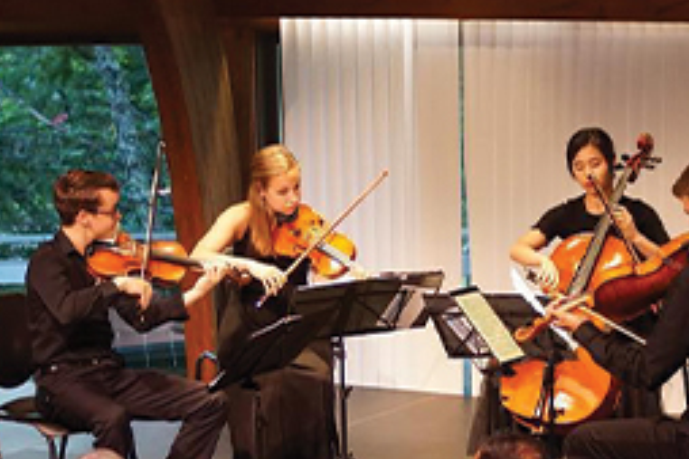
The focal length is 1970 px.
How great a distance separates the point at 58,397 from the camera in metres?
7.00

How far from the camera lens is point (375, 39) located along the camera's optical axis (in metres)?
10.3

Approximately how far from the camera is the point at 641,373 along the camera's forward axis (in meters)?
5.98

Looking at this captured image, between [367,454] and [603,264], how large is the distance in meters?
2.04

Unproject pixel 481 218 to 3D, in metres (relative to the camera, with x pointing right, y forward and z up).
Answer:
(0.71, 10.14, 0.06)

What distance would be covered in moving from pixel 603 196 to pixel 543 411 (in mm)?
992

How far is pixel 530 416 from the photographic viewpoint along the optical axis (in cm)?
700

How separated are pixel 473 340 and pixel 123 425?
1.29 m

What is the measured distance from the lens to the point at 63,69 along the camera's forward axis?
11.1 m

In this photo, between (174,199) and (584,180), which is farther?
(174,199)

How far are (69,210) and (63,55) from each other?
413cm

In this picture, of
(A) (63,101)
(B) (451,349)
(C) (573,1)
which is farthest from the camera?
(A) (63,101)

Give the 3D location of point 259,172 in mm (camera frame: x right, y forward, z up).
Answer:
(-322, 7465, 214)

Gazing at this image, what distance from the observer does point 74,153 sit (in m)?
11.3

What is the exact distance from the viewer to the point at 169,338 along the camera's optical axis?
11445 mm

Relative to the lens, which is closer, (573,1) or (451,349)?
(451,349)

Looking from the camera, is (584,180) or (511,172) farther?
(511,172)

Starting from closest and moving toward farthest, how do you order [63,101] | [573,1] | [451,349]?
[451,349], [573,1], [63,101]

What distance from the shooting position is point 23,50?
11102 millimetres

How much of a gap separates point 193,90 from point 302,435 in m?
2.70

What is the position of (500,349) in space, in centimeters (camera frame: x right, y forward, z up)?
(51, 635, -39)

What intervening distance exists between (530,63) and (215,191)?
1713mm

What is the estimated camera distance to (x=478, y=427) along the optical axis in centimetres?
756
